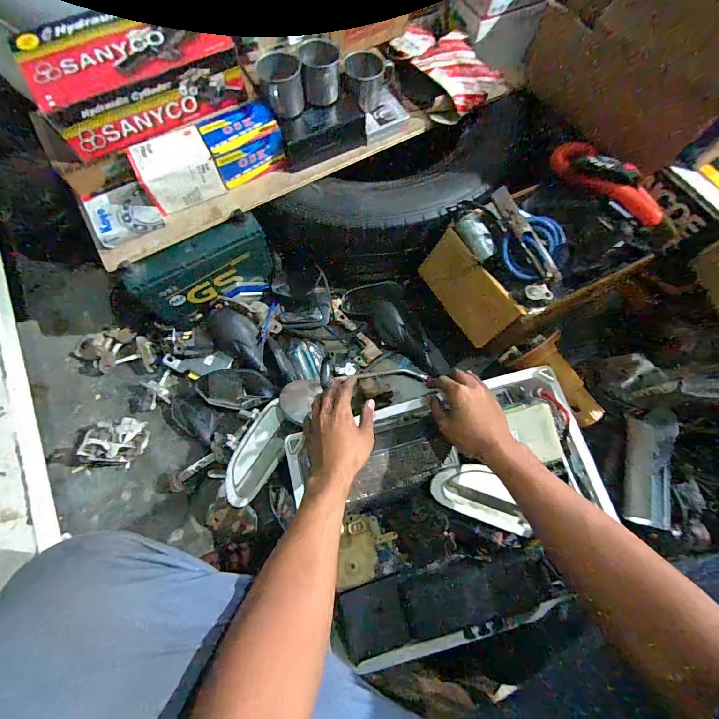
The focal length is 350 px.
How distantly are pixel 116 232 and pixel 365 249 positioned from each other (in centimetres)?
40.4

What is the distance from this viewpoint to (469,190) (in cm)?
61.9

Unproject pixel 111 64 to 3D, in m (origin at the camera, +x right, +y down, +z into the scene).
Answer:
(-0.326, -0.387, 0.465)

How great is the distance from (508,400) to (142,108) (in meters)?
0.69

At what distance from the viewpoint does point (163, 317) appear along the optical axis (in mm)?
642

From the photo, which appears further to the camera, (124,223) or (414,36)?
(414,36)

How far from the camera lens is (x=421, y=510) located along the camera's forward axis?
52.3cm

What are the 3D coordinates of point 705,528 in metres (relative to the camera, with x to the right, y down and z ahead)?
(0.558, 0.274, 0.571)

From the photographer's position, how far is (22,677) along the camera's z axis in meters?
0.22

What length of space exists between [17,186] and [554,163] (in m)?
1.01

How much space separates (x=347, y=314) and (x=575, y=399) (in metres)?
0.45

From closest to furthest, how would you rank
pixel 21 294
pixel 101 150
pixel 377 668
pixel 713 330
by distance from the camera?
pixel 377 668 < pixel 101 150 < pixel 713 330 < pixel 21 294

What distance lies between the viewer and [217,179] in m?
0.56

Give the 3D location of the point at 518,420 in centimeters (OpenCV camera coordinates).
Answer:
(24.9, 9.6, 55.6)

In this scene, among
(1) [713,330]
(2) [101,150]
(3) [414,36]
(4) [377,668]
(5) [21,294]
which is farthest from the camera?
(5) [21,294]

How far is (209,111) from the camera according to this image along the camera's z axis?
535mm

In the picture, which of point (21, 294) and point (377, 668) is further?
point (21, 294)

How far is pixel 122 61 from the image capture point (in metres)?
0.47

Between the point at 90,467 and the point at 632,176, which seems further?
the point at 90,467

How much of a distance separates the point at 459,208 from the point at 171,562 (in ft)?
2.06

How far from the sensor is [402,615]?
481 millimetres

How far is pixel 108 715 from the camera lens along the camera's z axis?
246 millimetres

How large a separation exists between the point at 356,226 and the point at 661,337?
1.888ft
